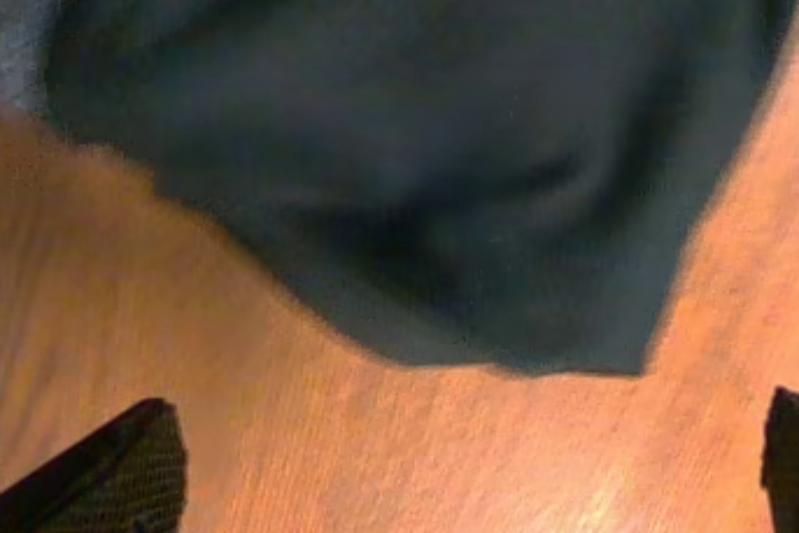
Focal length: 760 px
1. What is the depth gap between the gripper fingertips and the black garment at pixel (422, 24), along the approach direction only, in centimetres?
Looks like 9.7 centimetres.
